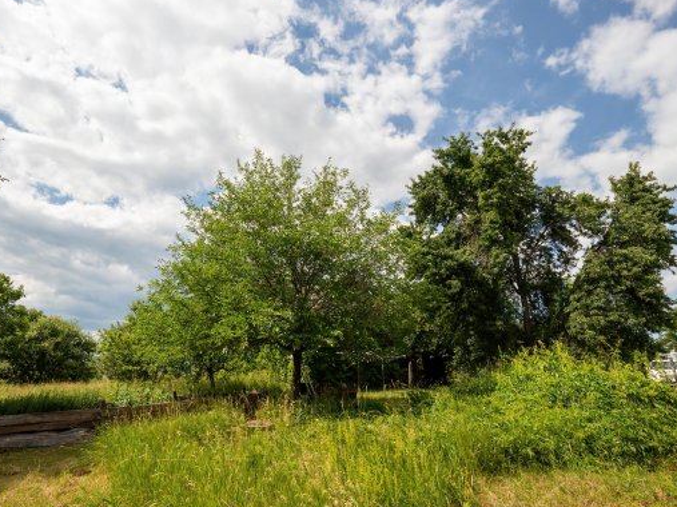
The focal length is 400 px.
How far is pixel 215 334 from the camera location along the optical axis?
38.1 feet

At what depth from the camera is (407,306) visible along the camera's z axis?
13636mm

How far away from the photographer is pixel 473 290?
2178 cm

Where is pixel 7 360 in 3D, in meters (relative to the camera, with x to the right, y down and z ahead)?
(-22.29, 7.23, 26.62)

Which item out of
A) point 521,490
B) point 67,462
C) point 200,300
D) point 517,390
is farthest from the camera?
point 200,300

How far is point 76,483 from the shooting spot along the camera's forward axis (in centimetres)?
692

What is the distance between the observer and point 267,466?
564 cm

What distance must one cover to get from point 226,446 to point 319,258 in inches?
269

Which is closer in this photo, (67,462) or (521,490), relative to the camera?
(521,490)

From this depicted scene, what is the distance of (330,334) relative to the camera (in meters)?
11.5

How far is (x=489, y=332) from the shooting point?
22.0m

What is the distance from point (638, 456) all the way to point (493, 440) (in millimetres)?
2474

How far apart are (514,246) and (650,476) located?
1627cm

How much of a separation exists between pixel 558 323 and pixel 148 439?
2129 cm

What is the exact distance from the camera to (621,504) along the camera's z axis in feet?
17.1

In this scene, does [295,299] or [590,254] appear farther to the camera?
[590,254]

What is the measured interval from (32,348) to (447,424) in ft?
98.6

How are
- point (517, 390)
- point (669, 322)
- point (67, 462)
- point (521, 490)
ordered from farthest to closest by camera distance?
point (669, 322)
point (517, 390)
point (67, 462)
point (521, 490)

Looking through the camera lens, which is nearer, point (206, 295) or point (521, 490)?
point (521, 490)

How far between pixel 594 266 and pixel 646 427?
15996 millimetres

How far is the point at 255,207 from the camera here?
40.9 feet

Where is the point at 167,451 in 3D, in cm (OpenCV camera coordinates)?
(-275, 318, 646)

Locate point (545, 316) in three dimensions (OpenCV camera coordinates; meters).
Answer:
(11.69, 3.59, 23.36)
